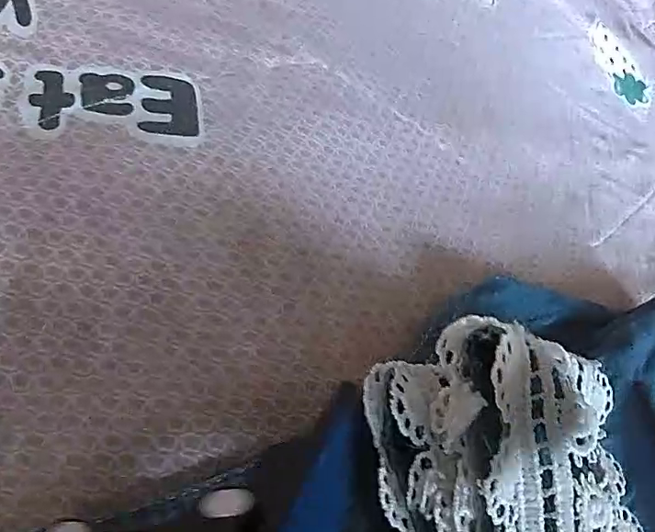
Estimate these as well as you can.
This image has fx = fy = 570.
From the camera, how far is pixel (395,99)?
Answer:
21.9 cm or so.
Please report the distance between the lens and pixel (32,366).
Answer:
I'd estimate 11.4 cm.
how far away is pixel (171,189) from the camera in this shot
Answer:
Maybe 15.2 cm.
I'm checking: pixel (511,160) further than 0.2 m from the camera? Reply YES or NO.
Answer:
YES
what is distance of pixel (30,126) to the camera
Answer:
That's 13.8 cm.
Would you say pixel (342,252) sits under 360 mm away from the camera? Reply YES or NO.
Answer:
YES
